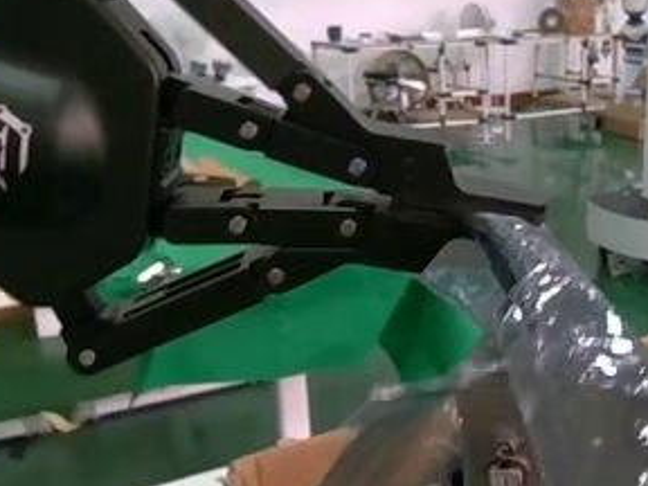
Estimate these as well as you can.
### Can you see whether point (268, 460) or point (437, 205) is farther from the camera? Reply in plain English.
It would be point (268, 460).

### Check whether the distance from the camera to point (493, 185) is below 45 cm. (yes/no)
Yes

### Tell me how far it is between point (122, 147) and point (408, 140). Use centimetres. Reply in plain English.
They're about 6.7 cm apart.

### What's the distance to point (514, 138) from the camera position in centimetres? Reply in plain English.
It's roughly 597.9 cm from the lens.

### Give me the depth of point (408, 140). Use centimetres. Reply in plain English.
21.8 cm or so.

### How far from the camera would you say point (226, 210) is in centimetres? Reply in plain English.
It's 22.4 cm away.

### Tell me the distance between point (437, 205) and point (226, 210). Use centimetres. Reply in plain English.
Around 5.2 cm, point to point.

### Guess how far point (122, 147) is from the lens. Use centimetres. Reply in plain English.
That's 21.6 cm.

